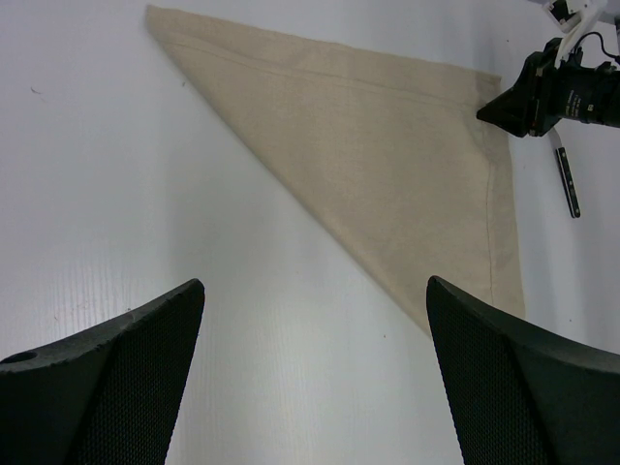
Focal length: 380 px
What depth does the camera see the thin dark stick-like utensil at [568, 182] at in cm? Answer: approx. 60.2 cm
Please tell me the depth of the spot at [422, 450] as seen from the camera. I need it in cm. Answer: approx. 46.0 cm
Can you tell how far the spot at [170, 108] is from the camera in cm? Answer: approx. 38.4 cm
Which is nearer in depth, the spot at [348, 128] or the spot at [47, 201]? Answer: the spot at [47, 201]
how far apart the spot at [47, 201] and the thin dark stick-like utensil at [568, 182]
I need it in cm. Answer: approx. 69.9 cm
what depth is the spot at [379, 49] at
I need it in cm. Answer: approx. 48.9 cm
